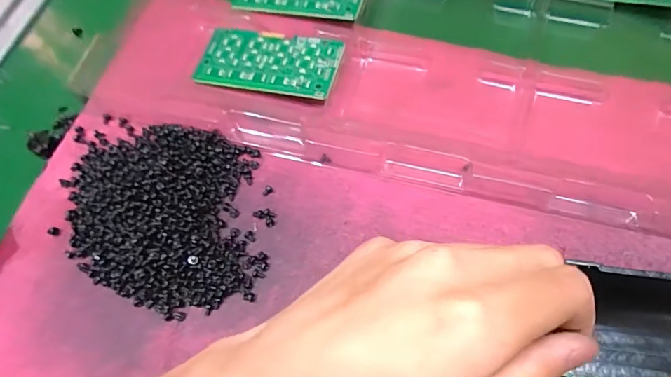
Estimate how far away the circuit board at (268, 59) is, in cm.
28.8
